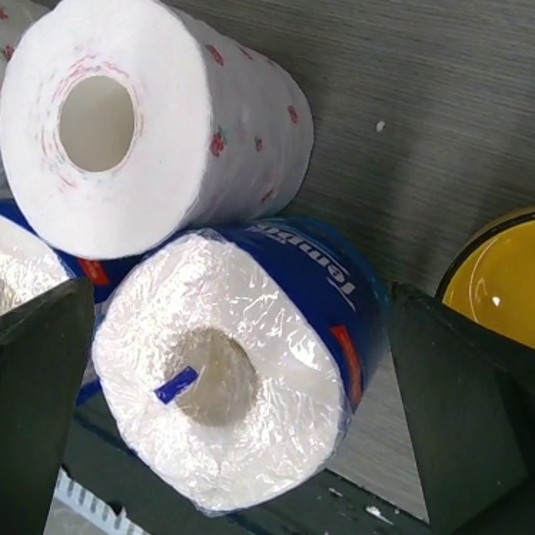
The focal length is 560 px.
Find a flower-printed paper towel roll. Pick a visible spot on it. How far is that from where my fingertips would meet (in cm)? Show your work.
Where the fingertips would meet: at (236, 298), depth: about 14.9 cm
Flower-printed paper towel roll: at (148, 128), depth: about 21.2 cm
Forward = object depth - fingertip depth = 21.2 - 14.9 = 6.3 cm
Right of the fingertips: about -3.5 cm
Down from the fingertips: about -5.7 cm
Total distance = sqrt(forward^2 + right^2 + down^2) = sqrt(6.3^2 + (-3.5)^2 + (-5.7)^2) = 9.2 cm
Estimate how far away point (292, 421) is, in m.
0.200
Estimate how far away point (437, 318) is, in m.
0.114
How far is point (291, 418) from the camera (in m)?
0.200
